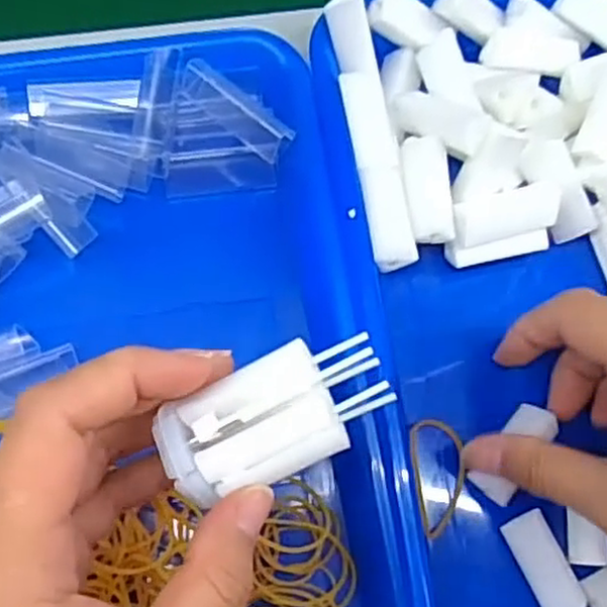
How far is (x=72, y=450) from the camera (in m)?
0.184

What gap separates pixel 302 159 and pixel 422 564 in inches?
7.54

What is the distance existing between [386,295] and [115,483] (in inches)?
5.98

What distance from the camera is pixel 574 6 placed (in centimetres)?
37.6

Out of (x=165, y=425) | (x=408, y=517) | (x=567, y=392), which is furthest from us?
(x=567, y=392)

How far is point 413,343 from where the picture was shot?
0.345m

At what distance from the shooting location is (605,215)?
353mm

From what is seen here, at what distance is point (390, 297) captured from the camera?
335mm

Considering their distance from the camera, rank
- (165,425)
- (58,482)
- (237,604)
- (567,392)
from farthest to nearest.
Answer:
(567,392), (165,425), (237,604), (58,482)

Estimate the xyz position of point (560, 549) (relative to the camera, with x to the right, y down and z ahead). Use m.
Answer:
(0.116, 0.112, 0.316)

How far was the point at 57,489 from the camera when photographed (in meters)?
0.179

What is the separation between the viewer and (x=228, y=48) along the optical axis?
1.130 feet

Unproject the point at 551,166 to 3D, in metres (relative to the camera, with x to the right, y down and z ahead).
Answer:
(0.114, -0.060, 0.353)

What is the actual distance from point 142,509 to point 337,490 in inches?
3.52

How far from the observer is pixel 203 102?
1.131ft

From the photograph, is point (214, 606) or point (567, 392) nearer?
point (214, 606)

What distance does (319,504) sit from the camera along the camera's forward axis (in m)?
0.311

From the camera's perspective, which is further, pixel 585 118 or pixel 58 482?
pixel 585 118

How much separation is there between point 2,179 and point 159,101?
0.261 feet

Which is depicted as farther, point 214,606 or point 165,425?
point 165,425

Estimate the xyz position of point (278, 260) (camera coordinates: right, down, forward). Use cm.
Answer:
(-1.3, -1.9, 35.4)

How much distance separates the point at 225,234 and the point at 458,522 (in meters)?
0.175

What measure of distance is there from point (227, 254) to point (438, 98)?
0.121 m
